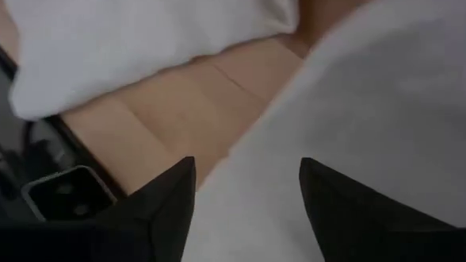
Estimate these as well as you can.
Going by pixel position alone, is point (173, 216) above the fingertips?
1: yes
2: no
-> 2
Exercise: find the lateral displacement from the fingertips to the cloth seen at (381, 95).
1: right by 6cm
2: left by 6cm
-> 1
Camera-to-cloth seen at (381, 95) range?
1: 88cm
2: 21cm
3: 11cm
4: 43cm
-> 3
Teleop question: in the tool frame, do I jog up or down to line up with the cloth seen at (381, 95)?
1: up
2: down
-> 1
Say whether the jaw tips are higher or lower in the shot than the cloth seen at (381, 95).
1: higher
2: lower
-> 2
